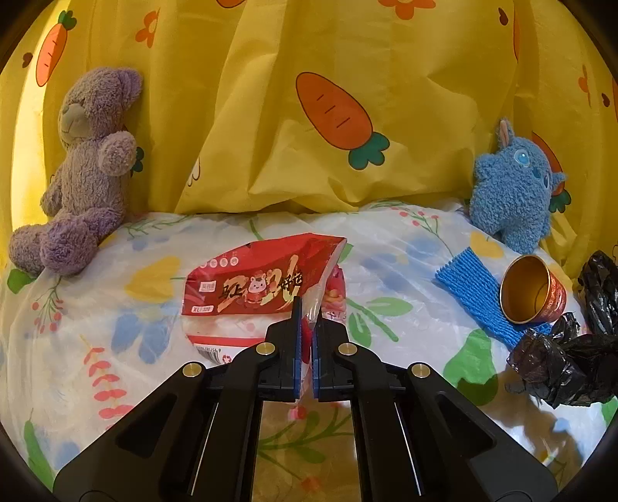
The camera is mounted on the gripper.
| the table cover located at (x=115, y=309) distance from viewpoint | 17.3 centimeters |
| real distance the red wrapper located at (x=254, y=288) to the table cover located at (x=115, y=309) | 16.6 centimeters |
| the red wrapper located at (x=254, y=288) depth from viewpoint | 14.6 centimeters |
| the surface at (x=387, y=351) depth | 16.8 centimeters |
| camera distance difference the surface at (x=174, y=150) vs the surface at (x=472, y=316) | 9.9 centimeters |
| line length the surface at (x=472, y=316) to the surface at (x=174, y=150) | 43.2 centimeters |
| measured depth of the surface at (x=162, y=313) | 18.0 centimeters |
